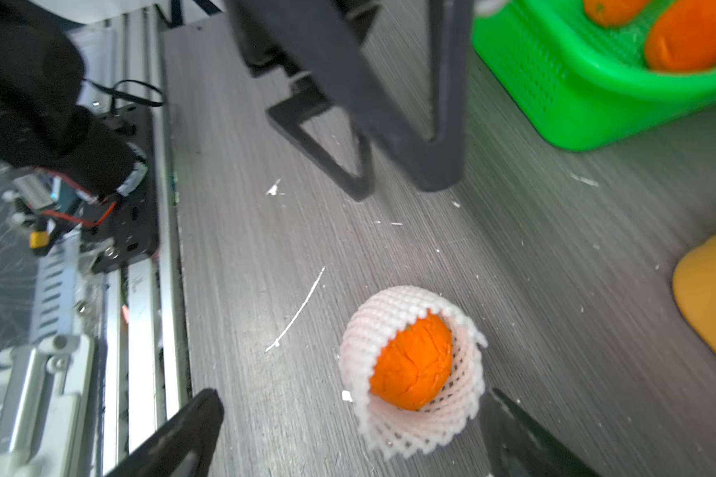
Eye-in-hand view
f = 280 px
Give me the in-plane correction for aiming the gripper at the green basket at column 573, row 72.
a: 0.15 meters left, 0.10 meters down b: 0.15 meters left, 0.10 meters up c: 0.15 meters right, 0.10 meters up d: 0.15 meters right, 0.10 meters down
c

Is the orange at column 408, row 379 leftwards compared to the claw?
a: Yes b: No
b

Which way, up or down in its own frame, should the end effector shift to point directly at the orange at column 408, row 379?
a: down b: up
a

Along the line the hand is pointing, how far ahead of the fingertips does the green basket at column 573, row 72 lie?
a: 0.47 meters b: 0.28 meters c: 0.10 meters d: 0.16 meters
d

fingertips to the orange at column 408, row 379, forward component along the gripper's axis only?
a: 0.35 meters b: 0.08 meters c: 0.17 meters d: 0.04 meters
d

